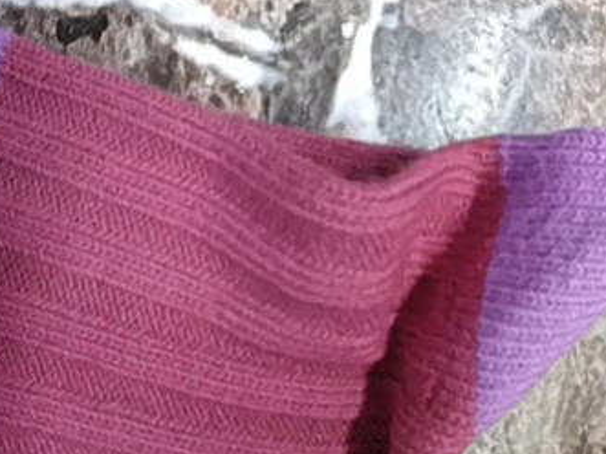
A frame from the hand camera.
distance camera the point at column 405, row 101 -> About 0.102 meters.
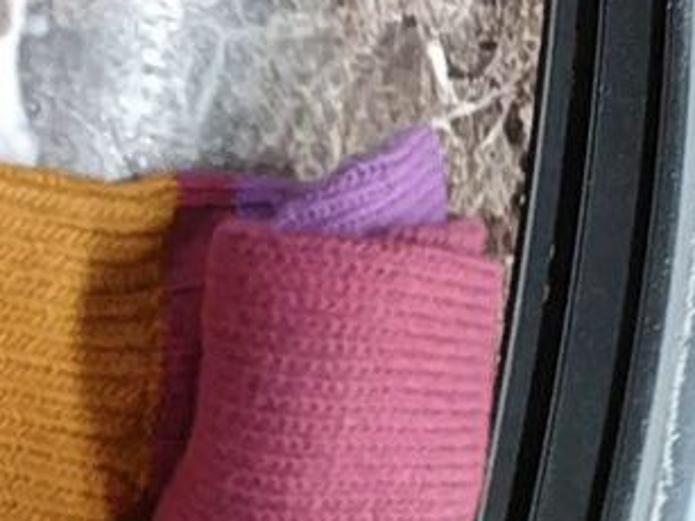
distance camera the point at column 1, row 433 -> About 0.082 meters.
